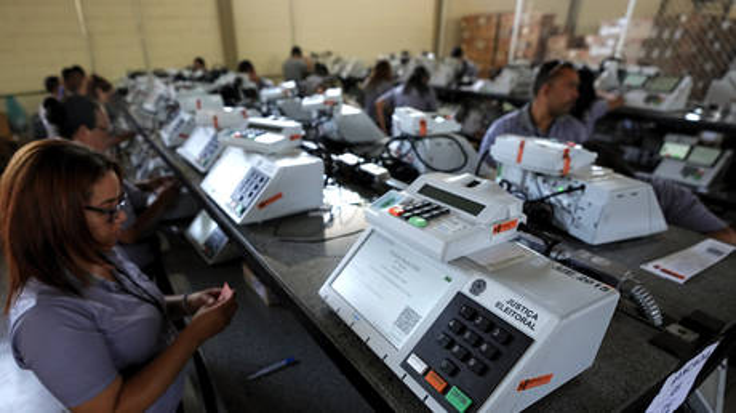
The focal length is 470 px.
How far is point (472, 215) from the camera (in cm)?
62.5
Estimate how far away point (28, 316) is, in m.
0.62
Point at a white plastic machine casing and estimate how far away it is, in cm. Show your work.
Location: (581, 207)
Opposite edges: (492, 146), (661, 231)
Span in the image = sqrt((661 - 492)^2 + (231 - 146)^2) = 189 px
Real span: about 38.0 cm
Depth = focal length * real span / span in the image = 470 * 38.0 / 189 = 94.5 cm
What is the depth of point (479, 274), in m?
0.59
